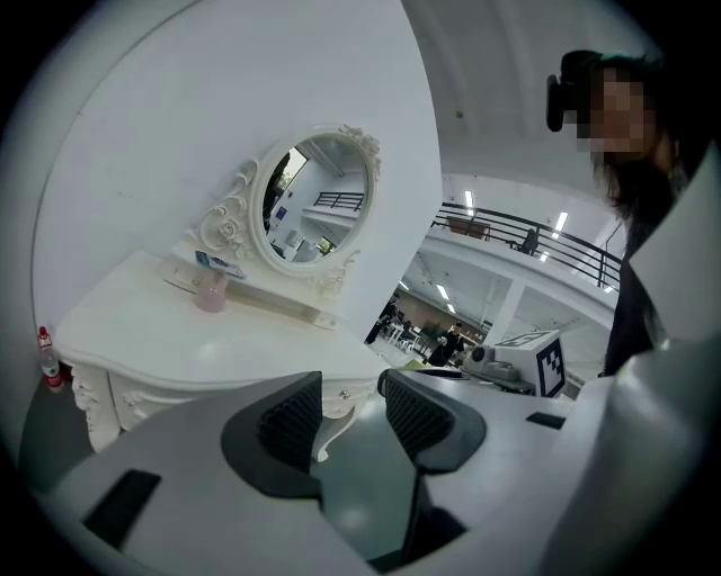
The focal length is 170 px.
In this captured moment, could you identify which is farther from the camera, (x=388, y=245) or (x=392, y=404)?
(x=388, y=245)

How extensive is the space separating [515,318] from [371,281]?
94.61 inches

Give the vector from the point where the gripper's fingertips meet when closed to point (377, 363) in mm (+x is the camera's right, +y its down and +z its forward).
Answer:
(76, 302, 622)

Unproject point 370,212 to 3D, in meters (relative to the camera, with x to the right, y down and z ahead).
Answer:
(0.051, -0.366, 0.791)

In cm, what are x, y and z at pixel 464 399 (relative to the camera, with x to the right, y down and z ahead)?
(4.7, 5.1, 6.0)

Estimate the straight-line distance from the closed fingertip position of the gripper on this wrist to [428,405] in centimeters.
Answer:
4.8

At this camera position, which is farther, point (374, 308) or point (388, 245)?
point (374, 308)

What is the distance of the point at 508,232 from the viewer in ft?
8.572

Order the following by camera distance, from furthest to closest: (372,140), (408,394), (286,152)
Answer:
1. (372,140)
2. (286,152)
3. (408,394)

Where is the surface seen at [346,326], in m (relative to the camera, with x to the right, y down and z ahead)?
(-0.083, 0.256, 1.052)

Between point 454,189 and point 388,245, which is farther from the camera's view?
point 454,189

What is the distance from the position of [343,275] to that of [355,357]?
0.398m

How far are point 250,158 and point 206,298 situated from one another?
436mm

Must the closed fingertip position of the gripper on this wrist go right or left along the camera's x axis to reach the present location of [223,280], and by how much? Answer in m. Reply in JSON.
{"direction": "left", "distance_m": 0.358}

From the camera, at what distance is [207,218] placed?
38.7cm

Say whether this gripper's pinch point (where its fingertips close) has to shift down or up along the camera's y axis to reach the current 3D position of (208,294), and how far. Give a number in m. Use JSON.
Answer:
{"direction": "up", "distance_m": 0.034}

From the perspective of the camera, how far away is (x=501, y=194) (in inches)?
130.01

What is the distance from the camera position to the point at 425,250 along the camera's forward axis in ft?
10.983

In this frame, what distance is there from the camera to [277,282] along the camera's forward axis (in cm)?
63.5

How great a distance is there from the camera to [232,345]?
309 millimetres

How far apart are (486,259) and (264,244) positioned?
3144 millimetres

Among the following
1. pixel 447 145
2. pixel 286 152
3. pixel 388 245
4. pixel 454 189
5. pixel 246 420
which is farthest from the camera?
pixel 454 189

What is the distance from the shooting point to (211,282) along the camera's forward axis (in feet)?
1.135

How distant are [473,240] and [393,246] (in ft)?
8.087

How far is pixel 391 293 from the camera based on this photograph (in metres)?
1.295

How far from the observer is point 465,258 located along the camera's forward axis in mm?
2701

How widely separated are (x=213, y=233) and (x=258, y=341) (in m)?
0.363
